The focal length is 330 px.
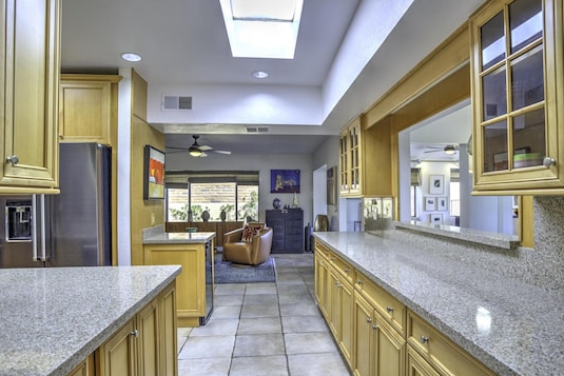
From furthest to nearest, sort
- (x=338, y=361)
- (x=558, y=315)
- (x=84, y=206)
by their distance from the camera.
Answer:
(x=84, y=206), (x=338, y=361), (x=558, y=315)

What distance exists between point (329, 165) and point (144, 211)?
3.33 m

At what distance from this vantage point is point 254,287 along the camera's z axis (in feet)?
15.7

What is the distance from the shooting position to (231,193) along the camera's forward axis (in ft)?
27.7

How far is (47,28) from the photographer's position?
1323mm

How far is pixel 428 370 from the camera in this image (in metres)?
1.16

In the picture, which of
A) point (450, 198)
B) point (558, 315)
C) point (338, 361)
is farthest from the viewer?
point (450, 198)

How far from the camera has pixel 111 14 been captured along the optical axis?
2365mm

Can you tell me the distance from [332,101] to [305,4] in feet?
3.59

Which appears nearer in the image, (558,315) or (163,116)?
(558,315)

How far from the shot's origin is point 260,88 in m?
3.81

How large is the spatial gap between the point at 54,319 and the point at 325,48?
104 inches

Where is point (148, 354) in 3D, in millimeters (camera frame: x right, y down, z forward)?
(-604, 756, 1483)

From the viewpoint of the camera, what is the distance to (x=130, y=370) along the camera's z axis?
50.4 inches

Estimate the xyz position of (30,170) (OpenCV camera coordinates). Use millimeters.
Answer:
(-889, -61, 1204)

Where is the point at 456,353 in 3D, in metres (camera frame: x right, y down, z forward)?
(0.56, 0.53, 1.00)

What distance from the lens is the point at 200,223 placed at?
829cm

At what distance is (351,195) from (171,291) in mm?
2276

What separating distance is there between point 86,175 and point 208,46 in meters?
1.55

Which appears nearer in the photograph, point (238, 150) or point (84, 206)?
point (84, 206)

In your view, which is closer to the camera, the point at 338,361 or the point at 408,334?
the point at 408,334

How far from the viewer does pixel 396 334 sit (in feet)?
4.69

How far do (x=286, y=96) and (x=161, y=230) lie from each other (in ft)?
7.19
